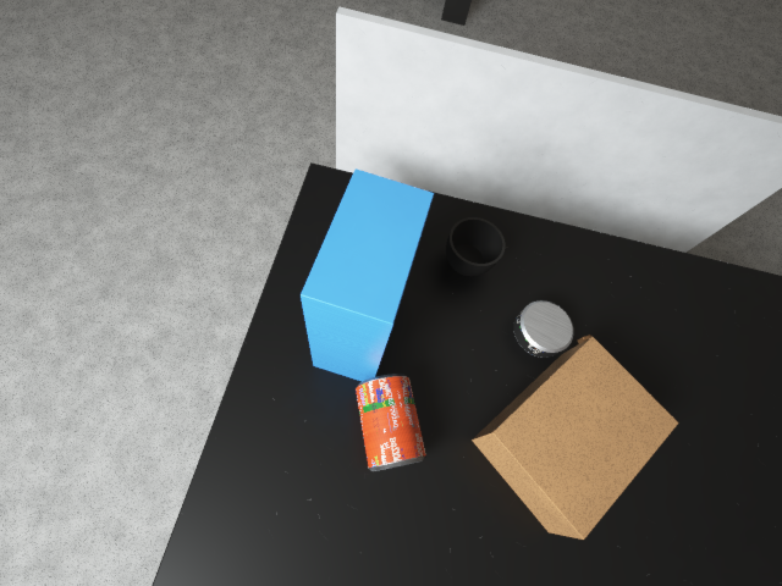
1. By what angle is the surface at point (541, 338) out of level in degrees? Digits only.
1
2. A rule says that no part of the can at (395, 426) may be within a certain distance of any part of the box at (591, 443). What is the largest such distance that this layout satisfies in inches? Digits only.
3
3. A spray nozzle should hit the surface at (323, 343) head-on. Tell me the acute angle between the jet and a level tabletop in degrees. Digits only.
0
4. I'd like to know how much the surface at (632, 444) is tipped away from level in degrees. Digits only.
0
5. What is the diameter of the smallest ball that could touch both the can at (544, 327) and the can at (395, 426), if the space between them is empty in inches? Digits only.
8
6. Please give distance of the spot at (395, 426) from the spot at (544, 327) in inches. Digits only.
11
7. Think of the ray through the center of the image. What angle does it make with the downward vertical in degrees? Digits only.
26
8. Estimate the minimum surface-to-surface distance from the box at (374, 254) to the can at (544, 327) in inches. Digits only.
7
